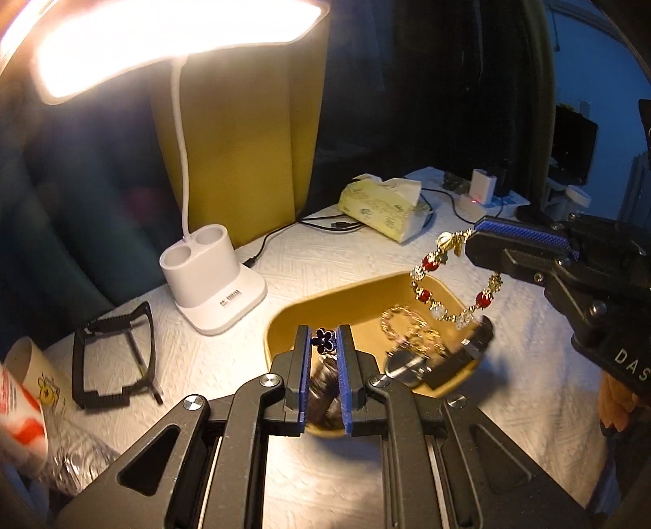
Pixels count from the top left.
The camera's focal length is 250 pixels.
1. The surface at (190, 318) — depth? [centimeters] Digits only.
25
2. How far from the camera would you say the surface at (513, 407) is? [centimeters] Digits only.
15
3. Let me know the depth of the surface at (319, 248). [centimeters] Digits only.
36
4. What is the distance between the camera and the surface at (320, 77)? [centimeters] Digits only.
26
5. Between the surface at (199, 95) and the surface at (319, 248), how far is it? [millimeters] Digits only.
259
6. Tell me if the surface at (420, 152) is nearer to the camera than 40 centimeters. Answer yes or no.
No.
